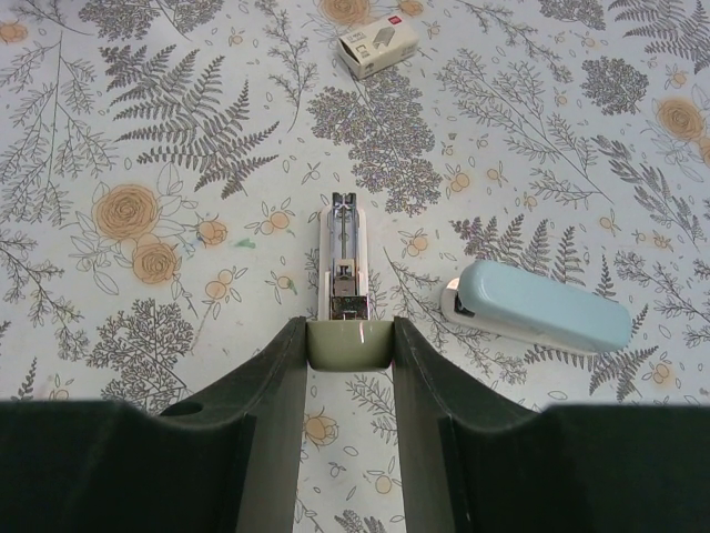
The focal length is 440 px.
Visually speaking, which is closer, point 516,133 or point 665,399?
point 665,399

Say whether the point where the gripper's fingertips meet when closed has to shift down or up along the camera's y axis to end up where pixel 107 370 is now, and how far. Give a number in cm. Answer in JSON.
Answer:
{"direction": "down", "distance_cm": 3.8}

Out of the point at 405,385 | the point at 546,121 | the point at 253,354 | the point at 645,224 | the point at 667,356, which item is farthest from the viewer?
the point at 546,121

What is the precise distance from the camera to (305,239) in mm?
285

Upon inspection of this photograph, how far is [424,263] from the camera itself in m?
0.288

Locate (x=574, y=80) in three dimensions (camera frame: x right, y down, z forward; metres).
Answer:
(0.178, -0.155, 0.352)

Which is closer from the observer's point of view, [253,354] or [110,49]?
[253,354]

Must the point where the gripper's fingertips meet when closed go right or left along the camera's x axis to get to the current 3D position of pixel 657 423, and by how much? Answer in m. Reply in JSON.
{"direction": "right", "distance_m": 0.025}

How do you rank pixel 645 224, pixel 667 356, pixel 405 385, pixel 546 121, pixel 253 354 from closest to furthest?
pixel 405 385, pixel 253 354, pixel 667 356, pixel 645 224, pixel 546 121

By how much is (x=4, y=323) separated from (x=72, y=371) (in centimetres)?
5.0

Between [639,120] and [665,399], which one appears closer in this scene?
[665,399]

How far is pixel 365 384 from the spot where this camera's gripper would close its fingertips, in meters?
0.121

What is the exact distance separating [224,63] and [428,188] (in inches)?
7.04

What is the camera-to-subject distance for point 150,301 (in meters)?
0.263

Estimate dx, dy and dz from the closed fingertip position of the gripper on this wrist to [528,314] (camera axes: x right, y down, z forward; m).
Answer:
(0.095, 0.004, 0.086)

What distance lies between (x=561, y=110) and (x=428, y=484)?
36.6cm

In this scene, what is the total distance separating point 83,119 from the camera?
298mm

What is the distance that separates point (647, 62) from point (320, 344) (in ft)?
1.345

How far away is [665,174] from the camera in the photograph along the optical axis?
330 mm

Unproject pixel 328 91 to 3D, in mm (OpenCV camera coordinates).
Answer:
(-20, -134, 325)

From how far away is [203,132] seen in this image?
0.304 m

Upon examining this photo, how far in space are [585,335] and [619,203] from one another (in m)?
0.133

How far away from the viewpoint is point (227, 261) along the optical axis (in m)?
0.276

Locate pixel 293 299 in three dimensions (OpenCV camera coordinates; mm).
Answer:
(-39, 17, 272)

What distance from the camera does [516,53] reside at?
0.355 meters

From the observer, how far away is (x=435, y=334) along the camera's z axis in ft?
0.898

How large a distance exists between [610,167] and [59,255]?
38.8 cm
